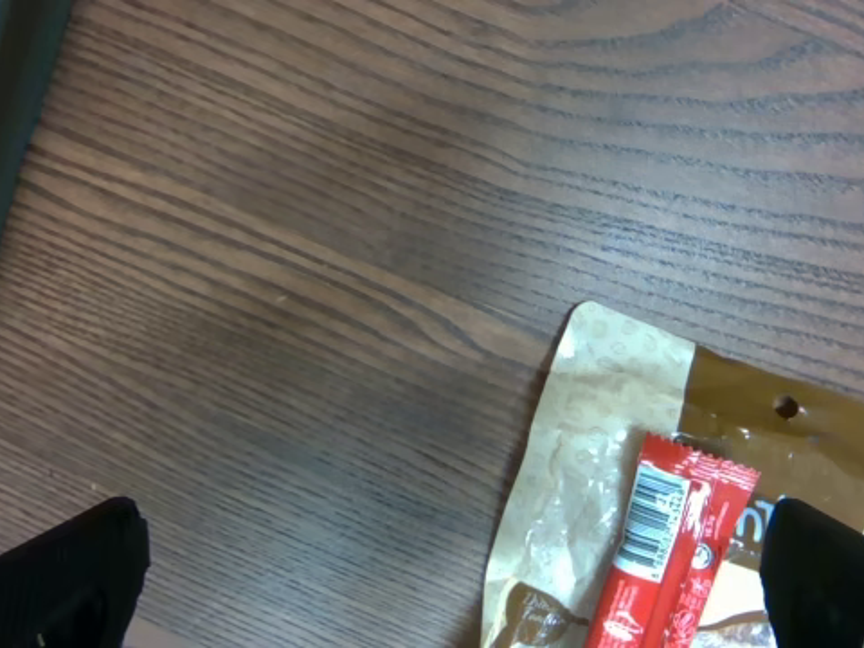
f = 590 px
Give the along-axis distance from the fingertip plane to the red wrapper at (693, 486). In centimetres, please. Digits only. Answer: 6.3
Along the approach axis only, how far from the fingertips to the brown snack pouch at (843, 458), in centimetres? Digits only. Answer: 8.1
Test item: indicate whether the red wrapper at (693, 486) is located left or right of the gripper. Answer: right
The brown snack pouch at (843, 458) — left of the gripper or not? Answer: no
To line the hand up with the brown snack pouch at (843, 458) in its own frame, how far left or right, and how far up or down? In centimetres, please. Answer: right: 13.0; down: 5.0
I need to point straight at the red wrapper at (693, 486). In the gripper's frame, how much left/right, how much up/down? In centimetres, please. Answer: right: 7.3; down: 4.6
